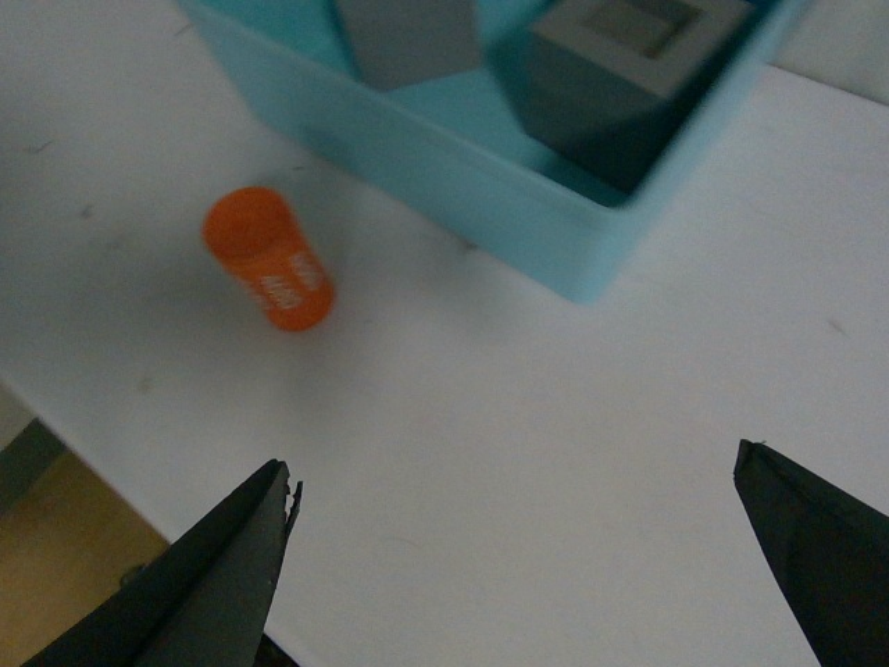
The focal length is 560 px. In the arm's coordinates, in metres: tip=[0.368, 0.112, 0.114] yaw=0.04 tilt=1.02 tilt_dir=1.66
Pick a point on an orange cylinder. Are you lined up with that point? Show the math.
Orange cylinder: at (254, 236)
Where the gripper would land if lowered straight down: (491, 574)
Offset right in the image ≈ -0.111 m
Offset up in the image ≈ 0.146 m
Image right, in the arm's axes = (cos(yaw), sin(yaw)) = (cos(0.04), sin(0.04)) = (0.999, 0.040)
Image up, in the arm's axes = (-sin(yaw), cos(yaw)) = (-0.040, 0.999)
Move = offset right × image right + offset up × image up = -0.111 × (0.999, 0.040) + 0.146 × (-0.040, 0.999) = (-0.117, 0.141) m
New position = tip + move = (0.368, 0.112) + (-0.117, 0.141) = (0.251, 0.253) m
Length of the move = √((-0.117)² + 0.141²) = 0.183 m
Lined up (within 0.02 m)? 0.183 ≥ 0.02, so no
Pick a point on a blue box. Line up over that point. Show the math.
Blue box: at (442, 145)
Where the gripper would land if lowered straight down: (491, 574)
Offset right in the image ≈ -0.017 m
Offset up in the image ≈ 0.171 m
Image right, in the arm's axes = (cos(yaw), sin(yaw)) = (cos(0.04), sin(0.04)) = (0.999, 0.040)
Image up, in the arm's axes = (-sin(yaw), cos(yaw)) = (-0.040, 0.999)
Move = offset right × image right + offset up × image up = -0.017 × (0.999, 0.040) + 0.171 × (-0.040, 0.999) = (-0.024, 0.170) m
New position = tip + move = (0.368, 0.112) + (-0.024, 0.170) = (0.344, 0.282) m
Length of the move = √((-0.024)² + 0.170²) = 0.172 m
Lined up before moving (within 0.02 m)? 0.172 ≥ 0.02, so no
